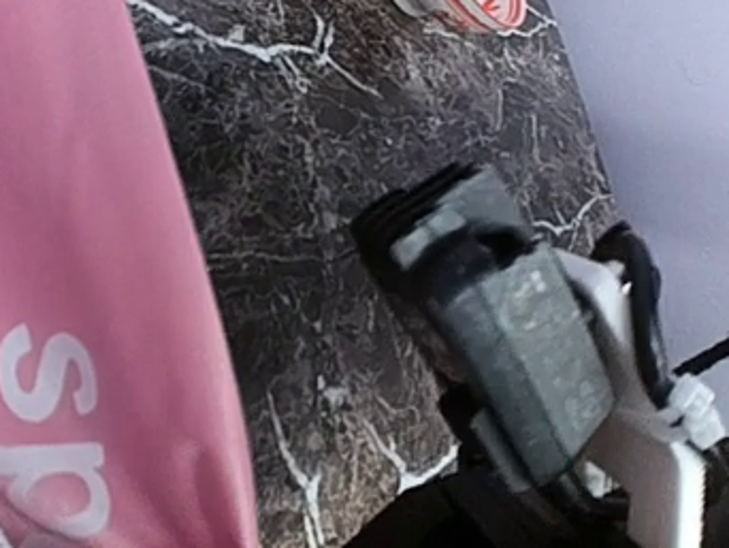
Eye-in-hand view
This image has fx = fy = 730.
Pixel (346, 84) or pixel (301, 444), which one's closer? Tell me briefly.
Should be pixel (301, 444).
Say the depth of pixel (457, 148). Answer in a sentence.
It's 17.8 in away.
How far would I have to move to get from pixel (301, 444) to pixel (346, 84) in a straight line? Answer in a sentence.
That's roughly 7.4 in.
Give me the depth of pixel (589, 491). Tell me briefly.
Looks like 5.8 in.
Is pixel (293, 77) more in the foreground than pixel (457, 404)?
No.
